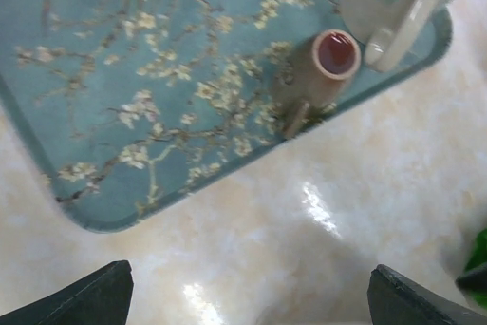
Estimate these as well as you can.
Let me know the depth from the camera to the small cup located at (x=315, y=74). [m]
Measured from the camera, the small cup located at (x=315, y=74) is 0.336 m away.
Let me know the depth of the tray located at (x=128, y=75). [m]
Measured from the camera, the tray located at (x=128, y=75) is 0.384 m away.
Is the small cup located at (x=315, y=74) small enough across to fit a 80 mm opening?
yes
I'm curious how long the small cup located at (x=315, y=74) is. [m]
Along its longest axis, the small cup located at (x=315, y=74) measures 0.092 m.
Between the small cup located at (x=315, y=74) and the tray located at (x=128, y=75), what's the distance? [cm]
The segment joining the small cup located at (x=315, y=74) and the tray located at (x=128, y=75) has a length of 17.5 cm.
